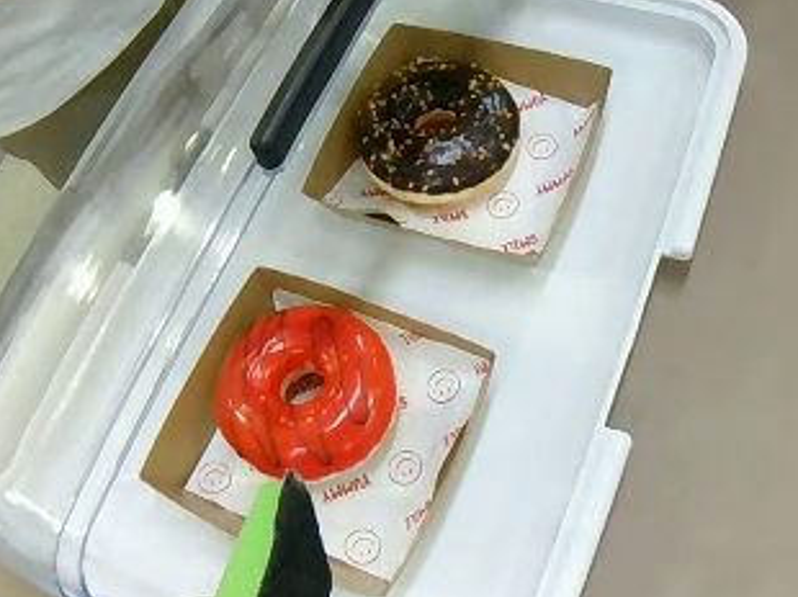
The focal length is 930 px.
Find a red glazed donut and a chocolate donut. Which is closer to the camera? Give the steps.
Red glazed donut: pixel (320, 436), depth ≈ 43.0 cm
Chocolate donut: pixel (441, 122), depth ≈ 52.6 cm
Depths: 43.0 < 52.6
Closer: red glazed donut
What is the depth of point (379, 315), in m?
0.471
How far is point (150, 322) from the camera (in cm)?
30.7
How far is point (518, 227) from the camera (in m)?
0.512
